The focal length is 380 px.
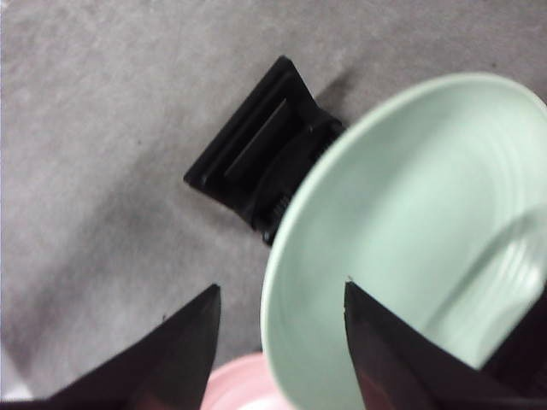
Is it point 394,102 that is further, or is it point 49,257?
point 49,257

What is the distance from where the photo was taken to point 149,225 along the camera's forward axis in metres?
0.38

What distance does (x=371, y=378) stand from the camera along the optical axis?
9.5cm

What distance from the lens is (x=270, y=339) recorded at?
0.572ft

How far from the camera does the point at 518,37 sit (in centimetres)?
30.6

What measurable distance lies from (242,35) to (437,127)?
0.26 metres

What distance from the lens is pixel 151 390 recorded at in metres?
0.07

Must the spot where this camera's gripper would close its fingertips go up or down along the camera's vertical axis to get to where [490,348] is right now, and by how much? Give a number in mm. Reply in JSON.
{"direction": "down", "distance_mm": 61}

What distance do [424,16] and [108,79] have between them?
1.111 ft

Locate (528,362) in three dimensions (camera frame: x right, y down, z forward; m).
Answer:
(0.155, 0.100, 0.241)

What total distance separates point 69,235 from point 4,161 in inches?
5.98

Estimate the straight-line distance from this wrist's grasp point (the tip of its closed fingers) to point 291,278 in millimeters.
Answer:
63

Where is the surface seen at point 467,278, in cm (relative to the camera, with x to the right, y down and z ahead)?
(11.9, 4.8, 24.7)

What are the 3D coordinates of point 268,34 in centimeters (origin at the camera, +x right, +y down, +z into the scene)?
(-1.1, -16.8, 38.3)

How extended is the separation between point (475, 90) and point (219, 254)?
24.2 cm

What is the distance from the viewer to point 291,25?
0.38m

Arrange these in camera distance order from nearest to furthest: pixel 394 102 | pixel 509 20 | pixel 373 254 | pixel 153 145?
pixel 394 102, pixel 373 254, pixel 509 20, pixel 153 145

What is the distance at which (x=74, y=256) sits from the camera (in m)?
0.40

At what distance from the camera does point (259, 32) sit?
0.39 m

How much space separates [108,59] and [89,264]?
0.24 m

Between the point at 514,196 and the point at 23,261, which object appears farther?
the point at 23,261

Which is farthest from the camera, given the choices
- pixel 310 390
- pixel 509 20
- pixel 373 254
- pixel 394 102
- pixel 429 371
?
pixel 509 20

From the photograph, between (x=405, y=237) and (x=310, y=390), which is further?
(x=405, y=237)

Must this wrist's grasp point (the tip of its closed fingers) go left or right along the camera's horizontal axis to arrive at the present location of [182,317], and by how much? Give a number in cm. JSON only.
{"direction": "left", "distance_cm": 2.6}

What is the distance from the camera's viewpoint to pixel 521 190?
23.0 centimetres

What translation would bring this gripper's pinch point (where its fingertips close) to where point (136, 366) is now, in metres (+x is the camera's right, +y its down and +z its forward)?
(-0.029, 0.002, -0.047)

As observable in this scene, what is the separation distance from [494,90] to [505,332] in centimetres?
15.0
